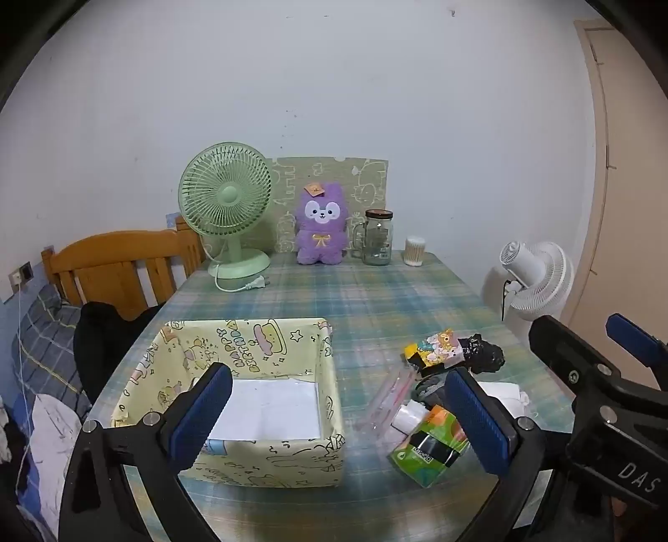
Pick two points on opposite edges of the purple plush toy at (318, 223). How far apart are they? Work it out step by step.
Physical size ≈ 12.6 cm
Edge pixels: (297, 224), (345, 223)
Size in the image = √((345 − 297)² + (224 − 223)²) = 48 px
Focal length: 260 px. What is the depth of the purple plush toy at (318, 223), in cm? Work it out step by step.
Depth = focal length × physical size ÷ size in the image = 260 × 12.6 ÷ 48 = 68.2 cm
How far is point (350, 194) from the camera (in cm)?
70.0
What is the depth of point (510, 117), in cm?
57.9
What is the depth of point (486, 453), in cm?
6.1
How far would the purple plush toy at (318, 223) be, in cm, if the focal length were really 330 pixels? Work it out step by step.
Depth = focal length × physical size ÷ size in the image = 330 × 12.6 ÷ 48 = 86.6 cm
